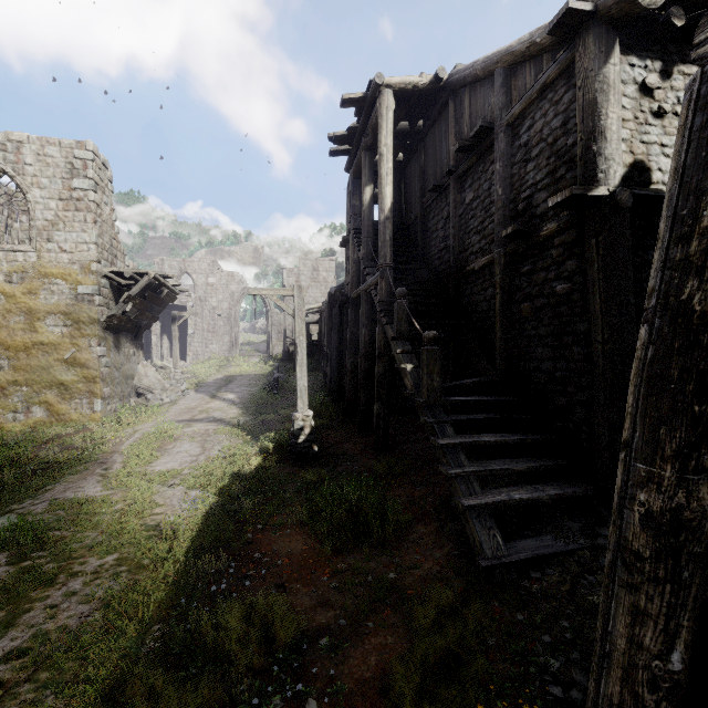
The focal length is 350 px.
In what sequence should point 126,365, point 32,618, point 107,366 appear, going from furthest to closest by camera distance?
point 126,365
point 107,366
point 32,618

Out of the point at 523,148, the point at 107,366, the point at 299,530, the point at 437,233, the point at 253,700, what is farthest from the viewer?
the point at 107,366

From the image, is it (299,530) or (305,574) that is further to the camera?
(299,530)

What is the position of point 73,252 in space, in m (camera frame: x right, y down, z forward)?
(-11.16, -4.03, 14.09)

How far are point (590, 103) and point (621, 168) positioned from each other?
1.15m

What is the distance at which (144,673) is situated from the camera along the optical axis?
323 cm

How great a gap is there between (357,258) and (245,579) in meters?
12.0

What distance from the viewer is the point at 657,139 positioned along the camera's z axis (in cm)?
568

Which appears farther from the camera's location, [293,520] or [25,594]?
[293,520]

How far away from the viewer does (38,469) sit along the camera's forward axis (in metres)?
9.73

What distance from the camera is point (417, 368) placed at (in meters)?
7.73

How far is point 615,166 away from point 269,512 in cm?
806

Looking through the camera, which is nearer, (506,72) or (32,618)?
(32,618)

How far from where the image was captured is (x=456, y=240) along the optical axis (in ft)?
33.2

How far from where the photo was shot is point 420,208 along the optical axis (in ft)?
41.7

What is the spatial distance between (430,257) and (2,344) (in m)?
16.3

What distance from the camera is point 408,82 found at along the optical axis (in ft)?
33.5

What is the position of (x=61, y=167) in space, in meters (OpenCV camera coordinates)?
(-11.55, -7.36, 13.98)

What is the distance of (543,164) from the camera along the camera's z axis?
671 centimetres

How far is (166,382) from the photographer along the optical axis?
68.3 feet

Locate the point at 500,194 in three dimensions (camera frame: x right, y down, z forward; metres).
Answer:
(3.24, -3.54, 7.83)

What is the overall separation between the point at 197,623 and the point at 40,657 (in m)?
1.48

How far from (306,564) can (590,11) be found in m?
9.35
